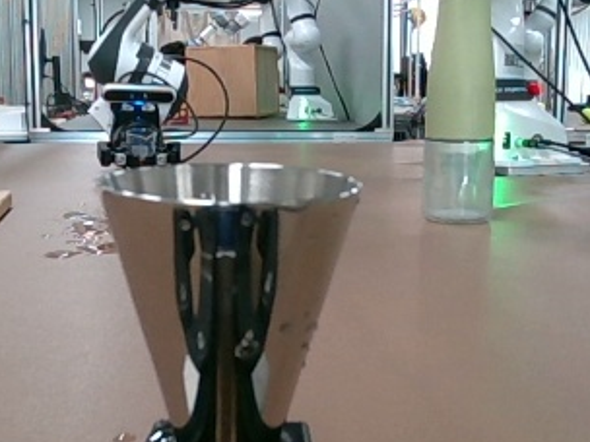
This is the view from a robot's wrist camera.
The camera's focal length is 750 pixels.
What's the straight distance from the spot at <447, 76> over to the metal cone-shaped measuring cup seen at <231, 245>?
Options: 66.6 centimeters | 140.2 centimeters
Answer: 66.6 centimeters
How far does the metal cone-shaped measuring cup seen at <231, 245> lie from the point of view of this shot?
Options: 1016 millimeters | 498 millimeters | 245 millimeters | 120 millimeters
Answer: 120 millimeters
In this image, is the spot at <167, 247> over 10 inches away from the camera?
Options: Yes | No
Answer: No
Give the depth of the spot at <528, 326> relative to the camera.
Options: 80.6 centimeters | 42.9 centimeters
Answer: 42.9 centimeters
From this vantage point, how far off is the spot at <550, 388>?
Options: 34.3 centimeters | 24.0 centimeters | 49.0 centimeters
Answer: 34.3 centimeters
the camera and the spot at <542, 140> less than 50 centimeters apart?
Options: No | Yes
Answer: No
